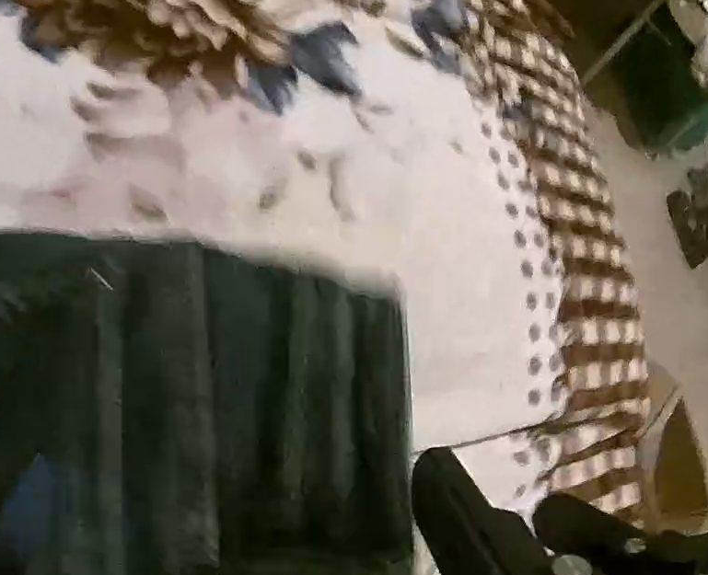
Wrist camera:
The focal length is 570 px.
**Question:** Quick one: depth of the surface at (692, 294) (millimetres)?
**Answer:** Around 1774 mm.

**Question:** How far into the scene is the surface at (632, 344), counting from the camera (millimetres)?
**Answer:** Around 427 mm.

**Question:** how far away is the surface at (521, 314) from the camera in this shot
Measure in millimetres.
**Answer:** Around 349 mm.

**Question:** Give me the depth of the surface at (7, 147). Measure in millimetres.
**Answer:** Around 212 mm.

